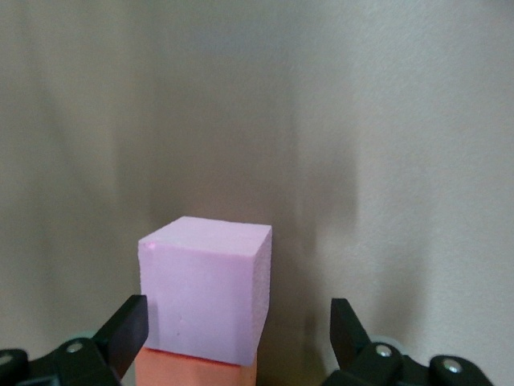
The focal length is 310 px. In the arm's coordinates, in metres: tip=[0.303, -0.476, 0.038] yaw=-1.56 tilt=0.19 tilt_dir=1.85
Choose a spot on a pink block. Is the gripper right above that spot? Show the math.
Pink block: at (204, 301)
Where the gripper would land: (239, 314)
Gap right in the picture ≈ -0.015 m
Gap up in the picture ≈ 0.012 m
Picture right, in the arm's axes = (cos(yaw), sin(yaw)) = (cos(-1.56), sin(-1.56)) = (0.011, -1.000)
Picture up, in the arm's axes = (-sin(yaw), cos(yaw)) = (1.000, 0.011)
Move = gap right × picture right + gap up × picture up = -0.015 × (0.011, -1.000) + 0.012 × (1.000, 0.011) = (0.012, 0.015) m
Target = tip + move = (0.303, -0.476) + (0.012, 0.015) = (0.315, -0.461) m
Length of the move = √(0.012² + 0.015²) = 0.019 m
Lined up (within 0.02 m)? 0.019 < 0.02, so yes
